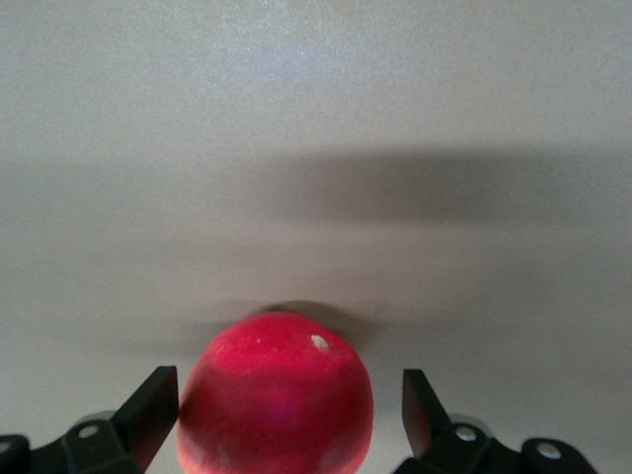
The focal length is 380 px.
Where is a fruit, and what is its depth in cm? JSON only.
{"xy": [277, 397], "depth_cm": 13.5}
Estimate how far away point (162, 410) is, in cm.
13.5
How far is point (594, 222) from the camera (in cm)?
15.4
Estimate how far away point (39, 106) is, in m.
0.166
